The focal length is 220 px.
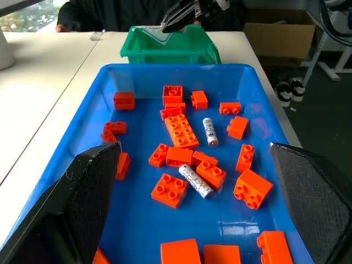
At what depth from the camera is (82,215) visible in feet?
0.204

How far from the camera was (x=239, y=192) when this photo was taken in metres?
0.224

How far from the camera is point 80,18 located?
754 millimetres

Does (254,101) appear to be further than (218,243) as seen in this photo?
Yes

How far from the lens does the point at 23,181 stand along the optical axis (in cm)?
25.2

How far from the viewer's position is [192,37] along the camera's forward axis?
16.27 inches

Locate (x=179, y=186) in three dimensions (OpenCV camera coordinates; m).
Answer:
(0.004, 0.054, 0.226)

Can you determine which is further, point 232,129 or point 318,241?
point 232,129

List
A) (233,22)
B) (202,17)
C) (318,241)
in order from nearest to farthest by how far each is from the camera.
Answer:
(318,241)
(202,17)
(233,22)

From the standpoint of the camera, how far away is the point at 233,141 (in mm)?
287

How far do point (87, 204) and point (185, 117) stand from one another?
0.820 feet

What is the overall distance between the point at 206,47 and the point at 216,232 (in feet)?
1.129

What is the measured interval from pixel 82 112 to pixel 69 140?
0.042m

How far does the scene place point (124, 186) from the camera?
0.240 m

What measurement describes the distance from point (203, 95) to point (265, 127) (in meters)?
0.121

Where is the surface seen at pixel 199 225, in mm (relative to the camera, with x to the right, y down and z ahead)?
(22, 89, 211)

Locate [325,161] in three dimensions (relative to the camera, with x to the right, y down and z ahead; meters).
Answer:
(0.049, 0.009, 0.070)

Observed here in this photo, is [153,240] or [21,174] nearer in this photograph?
[153,240]

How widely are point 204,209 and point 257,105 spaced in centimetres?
14.6

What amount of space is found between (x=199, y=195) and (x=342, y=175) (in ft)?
0.586

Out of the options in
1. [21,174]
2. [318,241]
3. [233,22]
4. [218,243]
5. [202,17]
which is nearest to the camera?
[318,241]

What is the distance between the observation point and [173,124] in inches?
11.52

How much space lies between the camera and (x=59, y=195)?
0.059m
